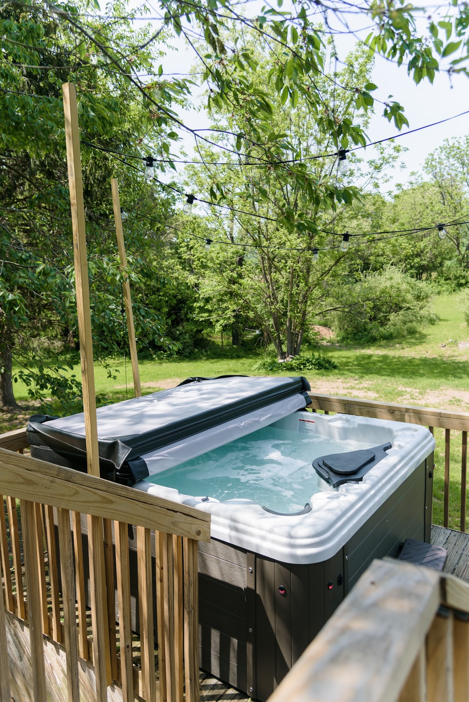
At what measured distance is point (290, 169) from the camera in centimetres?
207

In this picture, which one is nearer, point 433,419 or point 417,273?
point 433,419

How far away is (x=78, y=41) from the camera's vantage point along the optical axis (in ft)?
7.77

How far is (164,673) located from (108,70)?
2.30 m

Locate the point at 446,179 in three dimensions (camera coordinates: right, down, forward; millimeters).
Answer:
(9184, -7457, 19875)

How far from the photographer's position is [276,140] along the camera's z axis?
2.16 m

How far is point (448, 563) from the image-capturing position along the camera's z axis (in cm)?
267

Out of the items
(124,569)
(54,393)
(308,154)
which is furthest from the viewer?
(308,154)

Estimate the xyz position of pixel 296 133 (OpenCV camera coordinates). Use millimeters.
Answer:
(1261, -4455, 9398)

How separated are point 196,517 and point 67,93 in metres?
1.59

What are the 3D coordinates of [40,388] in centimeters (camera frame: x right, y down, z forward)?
(-163, 32, 386)

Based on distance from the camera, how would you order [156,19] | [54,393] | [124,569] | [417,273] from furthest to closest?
[417,273] → [54,393] → [156,19] → [124,569]

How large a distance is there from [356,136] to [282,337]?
934 cm

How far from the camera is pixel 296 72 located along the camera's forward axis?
81.9 inches

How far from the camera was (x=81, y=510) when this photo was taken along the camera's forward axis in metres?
1.11

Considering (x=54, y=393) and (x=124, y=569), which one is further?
(x=54, y=393)

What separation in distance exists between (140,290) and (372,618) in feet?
30.0

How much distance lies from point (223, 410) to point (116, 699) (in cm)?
148

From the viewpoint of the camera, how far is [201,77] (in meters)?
2.19

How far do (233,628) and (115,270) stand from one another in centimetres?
216

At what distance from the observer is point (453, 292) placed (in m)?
16.7

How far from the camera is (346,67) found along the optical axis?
8.25 m

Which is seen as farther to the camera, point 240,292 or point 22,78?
point 240,292
